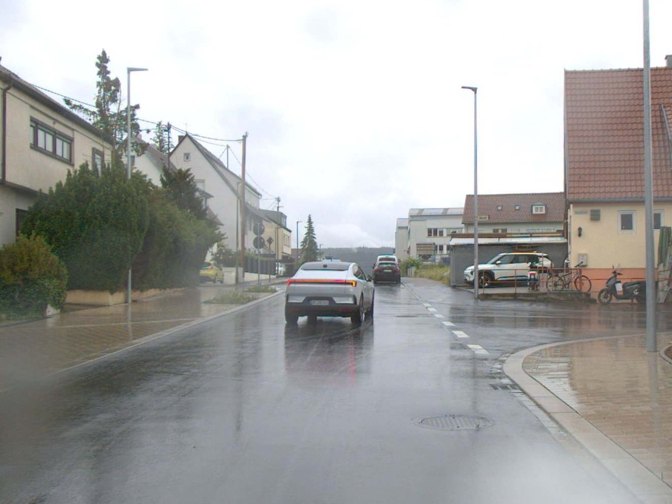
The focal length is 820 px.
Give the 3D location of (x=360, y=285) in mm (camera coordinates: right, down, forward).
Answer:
(644, 815, 20968)

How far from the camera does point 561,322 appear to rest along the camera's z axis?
3104 cm

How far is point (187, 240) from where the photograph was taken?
34.6m

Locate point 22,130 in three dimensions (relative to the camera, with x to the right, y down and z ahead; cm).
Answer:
(-1055, -390, 2878)

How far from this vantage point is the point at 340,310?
20.3 meters

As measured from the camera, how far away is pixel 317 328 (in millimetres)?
20456

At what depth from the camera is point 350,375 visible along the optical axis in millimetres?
20322

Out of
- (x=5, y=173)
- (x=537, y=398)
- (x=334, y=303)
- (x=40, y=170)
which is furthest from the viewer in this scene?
(x=40, y=170)

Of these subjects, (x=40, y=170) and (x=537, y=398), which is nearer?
(x=537, y=398)

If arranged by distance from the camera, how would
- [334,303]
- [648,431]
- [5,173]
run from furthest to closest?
[5,173] > [334,303] > [648,431]

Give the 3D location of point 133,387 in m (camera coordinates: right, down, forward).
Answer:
(-6.79, 4.36, 28.23)

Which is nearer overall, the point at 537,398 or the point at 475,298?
the point at 537,398

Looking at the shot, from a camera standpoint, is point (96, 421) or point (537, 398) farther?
point (96, 421)

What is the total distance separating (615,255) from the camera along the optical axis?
31.6 metres

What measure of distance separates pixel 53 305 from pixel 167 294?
493 inches

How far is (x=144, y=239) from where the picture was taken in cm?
2906

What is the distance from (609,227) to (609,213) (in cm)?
53

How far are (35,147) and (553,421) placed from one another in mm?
26369

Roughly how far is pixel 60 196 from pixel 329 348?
12.3 meters

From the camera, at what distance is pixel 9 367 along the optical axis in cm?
2271

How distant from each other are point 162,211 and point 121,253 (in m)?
4.20

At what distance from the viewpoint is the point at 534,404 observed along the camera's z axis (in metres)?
8.88

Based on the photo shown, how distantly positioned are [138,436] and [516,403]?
404 cm
